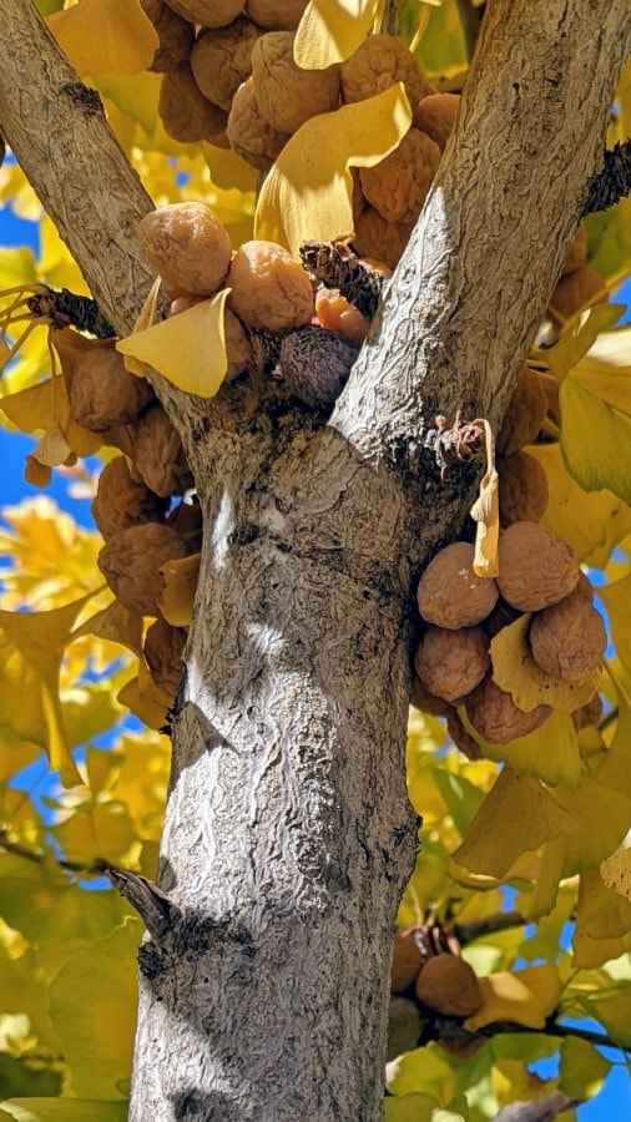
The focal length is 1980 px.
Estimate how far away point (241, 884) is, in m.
0.466
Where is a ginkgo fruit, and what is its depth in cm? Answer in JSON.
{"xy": [186, 247], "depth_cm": 50.7}
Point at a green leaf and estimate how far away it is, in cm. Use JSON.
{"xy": [99, 1011], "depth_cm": 58.8}
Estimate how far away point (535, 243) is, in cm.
52.1
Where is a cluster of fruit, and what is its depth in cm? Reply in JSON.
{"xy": [493, 611], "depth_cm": 52.5}
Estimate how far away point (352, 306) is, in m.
0.538
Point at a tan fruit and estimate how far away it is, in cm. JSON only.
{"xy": [289, 84], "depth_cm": 55.0}
